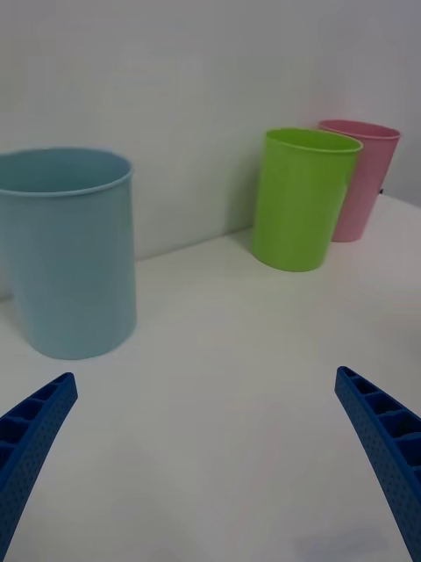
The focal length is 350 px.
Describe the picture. Light blue, lime green and pink containers stand on a white surface by a pale wall, with two blue gripper fingers in the foreground.
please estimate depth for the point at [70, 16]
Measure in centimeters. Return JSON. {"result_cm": 40.3}
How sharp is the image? Slightly soft and blurry
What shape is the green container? Tapered cylinder, wider at the top
